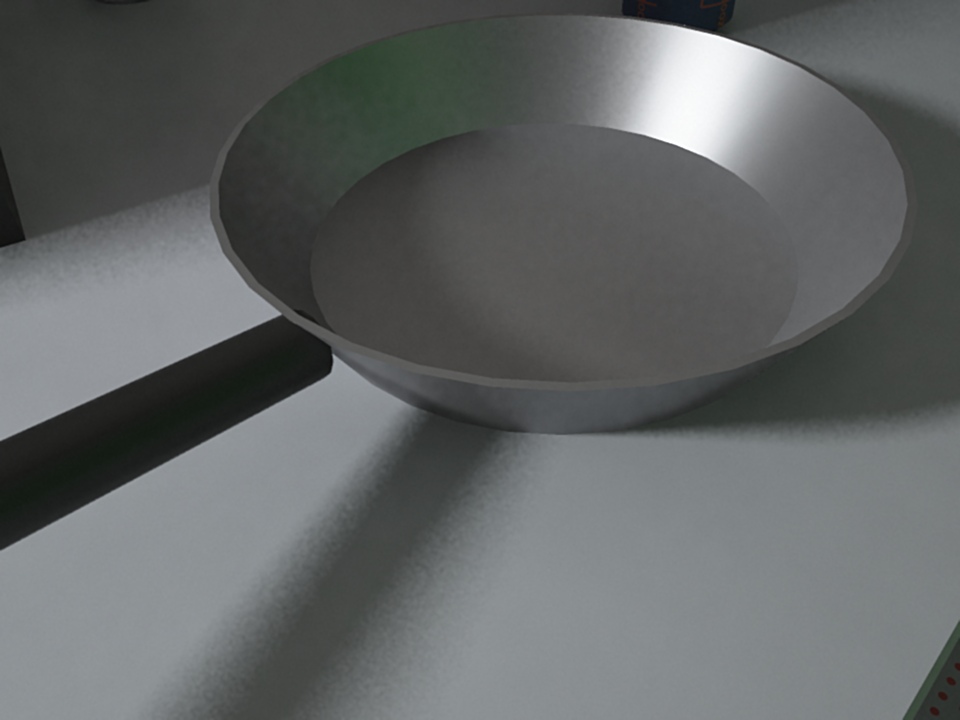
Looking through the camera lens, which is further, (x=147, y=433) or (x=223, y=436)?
(x=223, y=436)

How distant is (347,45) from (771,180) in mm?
257

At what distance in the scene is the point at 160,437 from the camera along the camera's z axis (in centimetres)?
19.8

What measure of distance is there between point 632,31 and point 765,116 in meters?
0.07

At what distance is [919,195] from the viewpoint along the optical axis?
34.2 centimetres

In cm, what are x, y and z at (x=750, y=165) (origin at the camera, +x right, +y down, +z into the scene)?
(11.3, -8.2, 34.4)

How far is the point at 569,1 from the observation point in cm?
50.2

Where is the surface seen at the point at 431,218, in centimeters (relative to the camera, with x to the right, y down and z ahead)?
(-2.0, -5.8, 33.4)

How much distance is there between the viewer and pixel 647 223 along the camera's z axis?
327 millimetres

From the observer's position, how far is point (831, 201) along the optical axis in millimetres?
303

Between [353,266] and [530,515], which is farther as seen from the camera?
[353,266]

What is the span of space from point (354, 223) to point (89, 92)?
0.20 metres

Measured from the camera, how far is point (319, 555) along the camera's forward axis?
0.743 feet

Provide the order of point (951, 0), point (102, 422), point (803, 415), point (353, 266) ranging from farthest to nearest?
point (951, 0) → point (353, 266) → point (803, 415) → point (102, 422)

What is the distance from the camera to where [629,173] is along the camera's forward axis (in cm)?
35.3

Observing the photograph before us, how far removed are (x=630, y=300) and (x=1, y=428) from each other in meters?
0.21

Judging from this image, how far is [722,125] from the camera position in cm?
35.5

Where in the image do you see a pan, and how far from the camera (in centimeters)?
(513, 239), 32.2 centimeters
